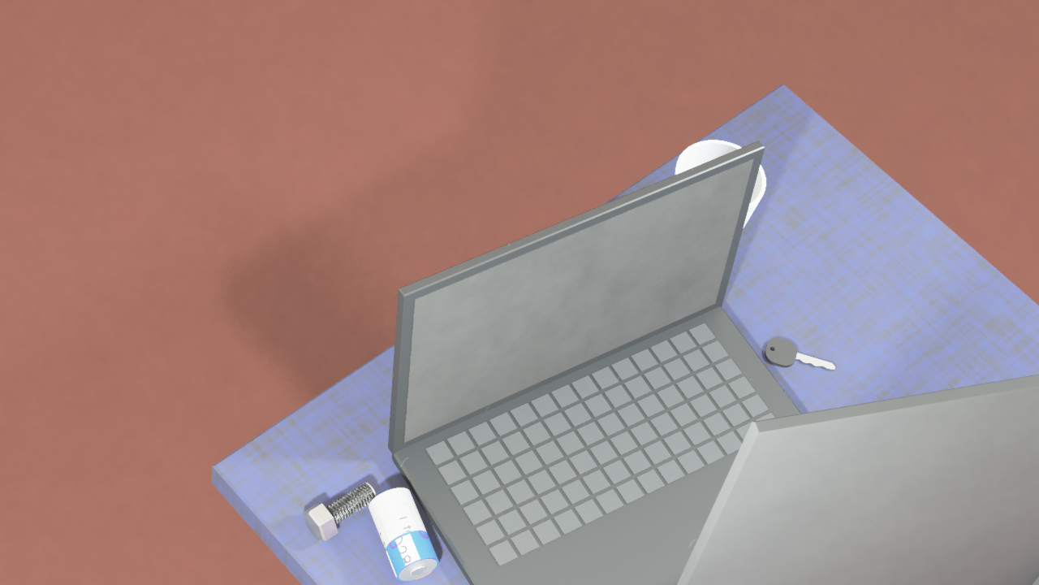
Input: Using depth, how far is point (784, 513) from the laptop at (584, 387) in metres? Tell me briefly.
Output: Roughly 0.5 m in a straight line.
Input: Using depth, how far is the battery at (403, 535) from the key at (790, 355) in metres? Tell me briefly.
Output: Roughly 0.4 m in a straight line.
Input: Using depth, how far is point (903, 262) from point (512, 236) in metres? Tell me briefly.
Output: Roughly 0.8 m in a straight line.
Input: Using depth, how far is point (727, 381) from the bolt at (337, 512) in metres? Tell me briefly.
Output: Roughly 0.3 m in a straight line.
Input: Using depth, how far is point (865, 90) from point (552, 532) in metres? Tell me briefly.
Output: Roughly 1.4 m in a straight line.
